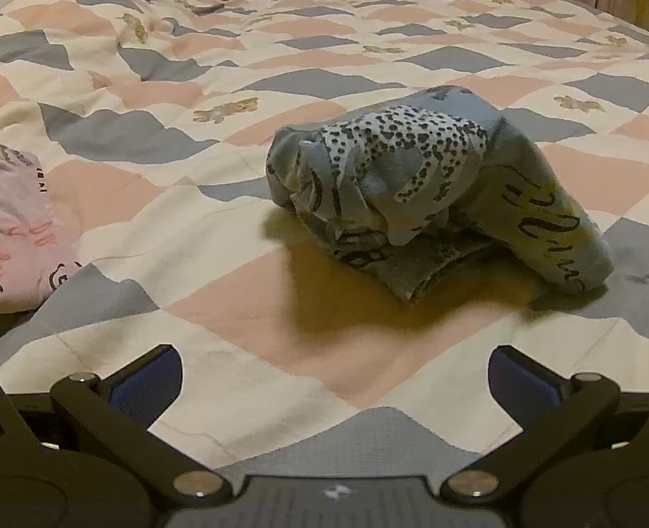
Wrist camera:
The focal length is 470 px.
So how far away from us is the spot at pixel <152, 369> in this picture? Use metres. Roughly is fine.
0.12
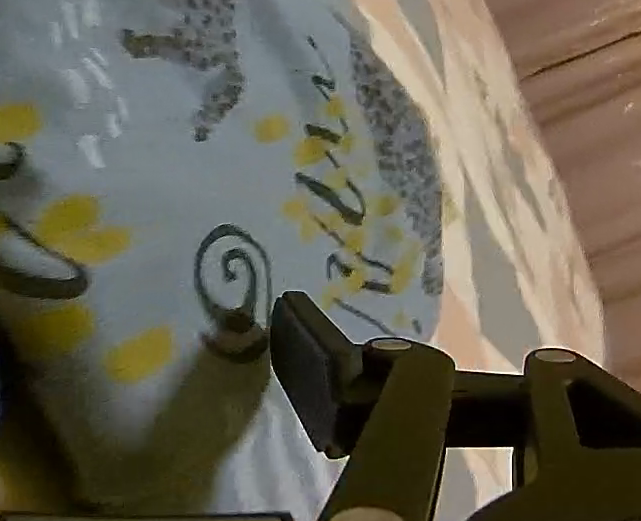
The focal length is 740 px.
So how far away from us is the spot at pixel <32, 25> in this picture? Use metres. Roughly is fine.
0.10
